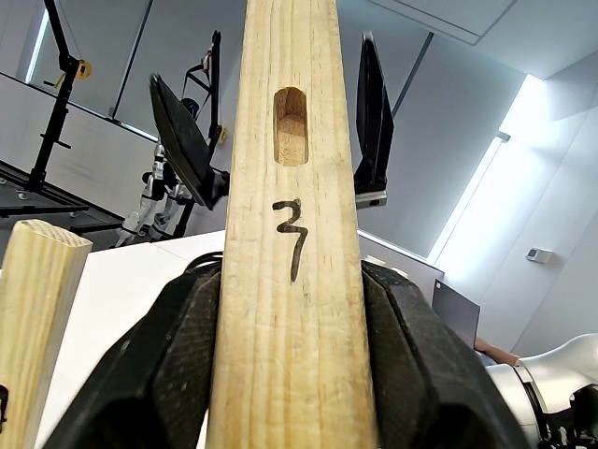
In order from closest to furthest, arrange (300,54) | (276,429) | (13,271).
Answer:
(276,429)
(300,54)
(13,271)

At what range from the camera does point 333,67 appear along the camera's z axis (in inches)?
4.13

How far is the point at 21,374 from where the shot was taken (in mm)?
169

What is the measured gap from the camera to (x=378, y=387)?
0.222ft

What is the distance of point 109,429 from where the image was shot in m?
0.051

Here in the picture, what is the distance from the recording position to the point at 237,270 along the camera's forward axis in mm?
77

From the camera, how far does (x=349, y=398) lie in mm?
67

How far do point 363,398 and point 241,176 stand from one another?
7.0 cm

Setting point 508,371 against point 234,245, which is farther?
point 508,371

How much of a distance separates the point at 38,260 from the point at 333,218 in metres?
0.182

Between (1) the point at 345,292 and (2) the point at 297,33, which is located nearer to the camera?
(1) the point at 345,292

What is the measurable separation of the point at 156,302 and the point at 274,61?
9.4 centimetres

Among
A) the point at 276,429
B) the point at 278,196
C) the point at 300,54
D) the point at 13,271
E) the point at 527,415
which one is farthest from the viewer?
the point at 527,415

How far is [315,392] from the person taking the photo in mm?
67

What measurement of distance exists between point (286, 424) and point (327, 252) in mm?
43

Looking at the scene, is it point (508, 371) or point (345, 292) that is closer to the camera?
point (345, 292)

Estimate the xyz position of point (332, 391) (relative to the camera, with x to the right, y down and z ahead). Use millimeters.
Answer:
(8, 35, 67)

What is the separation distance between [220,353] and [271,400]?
1.7 cm

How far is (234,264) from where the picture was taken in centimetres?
7.8

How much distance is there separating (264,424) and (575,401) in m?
0.315

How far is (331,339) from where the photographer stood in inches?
2.79

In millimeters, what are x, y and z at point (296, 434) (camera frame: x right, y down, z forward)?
(0, 43, 64)

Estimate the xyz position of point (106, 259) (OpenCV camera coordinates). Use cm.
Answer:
(-43.6, 3.3, 64.7)
